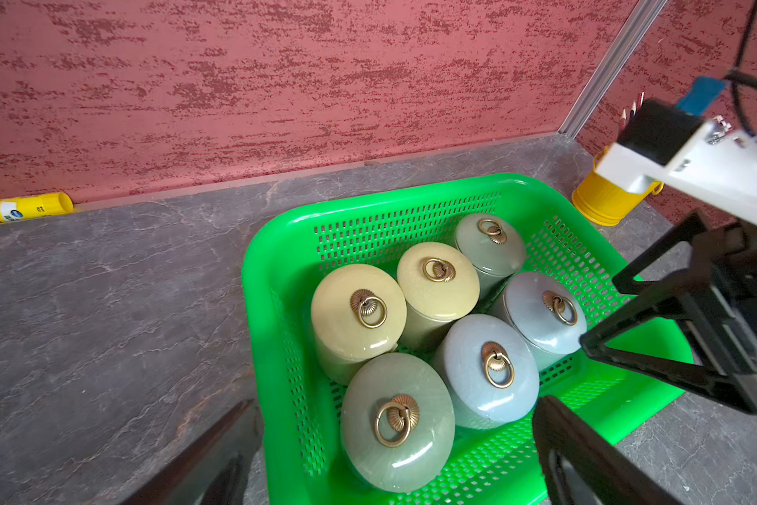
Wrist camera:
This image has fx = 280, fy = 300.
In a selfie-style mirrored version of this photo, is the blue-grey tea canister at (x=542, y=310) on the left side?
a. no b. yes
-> b.
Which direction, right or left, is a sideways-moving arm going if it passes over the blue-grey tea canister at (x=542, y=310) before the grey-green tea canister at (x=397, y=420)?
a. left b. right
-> a.
